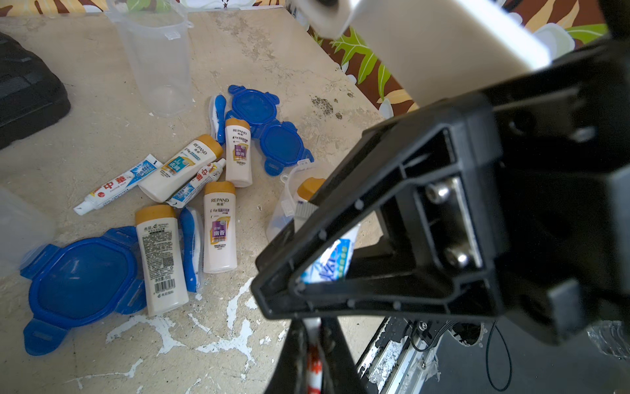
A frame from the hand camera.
What distance separates the spot at pixel (442, 196) from the camera? A rough figure will do.
Answer: The picture puts the spot at pixel (442, 196) at a depth of 6cm.
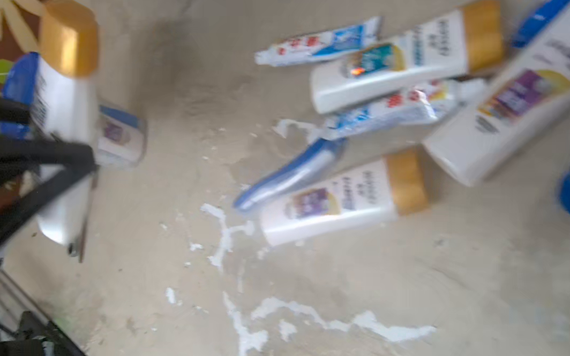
What distance separates the spot at pixel (466, 294) from the camera? A rough figure will do.
Answer: The picture puts the spot at pixel (466, 294) at a depth of 25cm.
